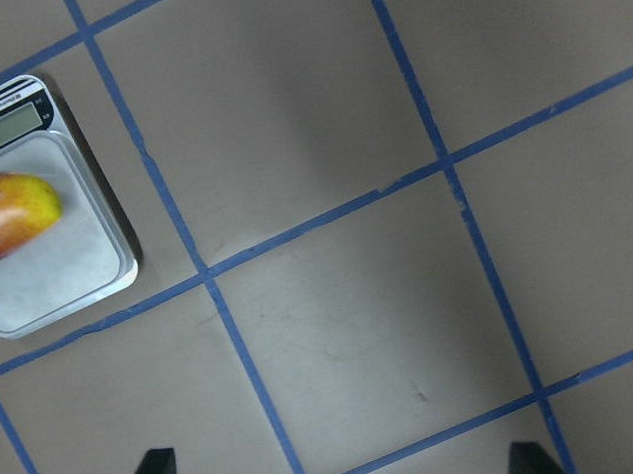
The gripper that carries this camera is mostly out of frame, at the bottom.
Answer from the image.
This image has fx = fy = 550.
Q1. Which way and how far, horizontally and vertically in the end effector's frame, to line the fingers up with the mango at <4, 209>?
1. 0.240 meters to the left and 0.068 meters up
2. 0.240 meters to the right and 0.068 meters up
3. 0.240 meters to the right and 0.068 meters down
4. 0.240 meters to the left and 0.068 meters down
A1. 1. 0.240 meters to the left and 0.068 meters up

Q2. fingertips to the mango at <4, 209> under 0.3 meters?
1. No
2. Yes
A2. 1. No

